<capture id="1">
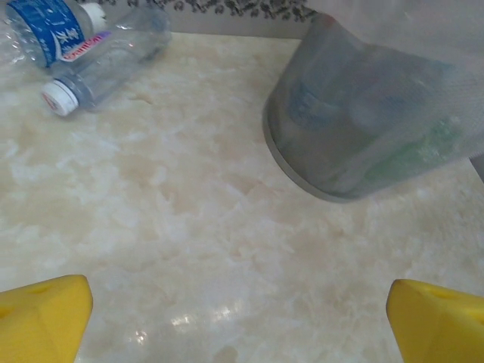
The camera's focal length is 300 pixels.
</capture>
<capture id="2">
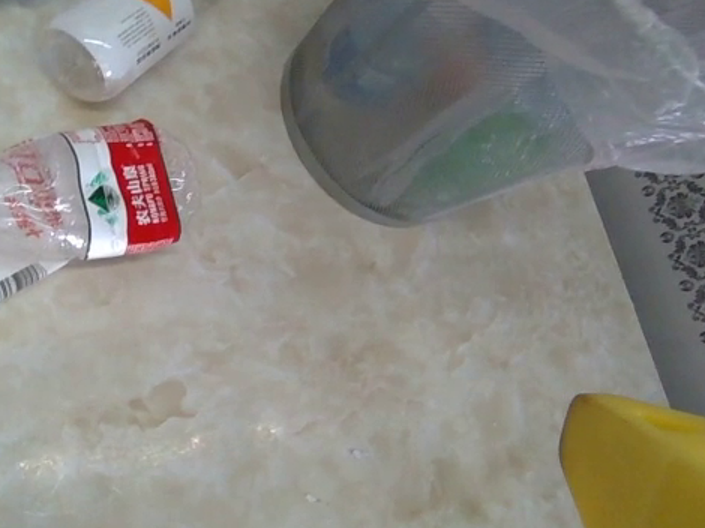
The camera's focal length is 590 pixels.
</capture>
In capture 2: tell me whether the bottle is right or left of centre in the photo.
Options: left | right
left
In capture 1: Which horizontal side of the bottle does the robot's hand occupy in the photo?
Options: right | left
right
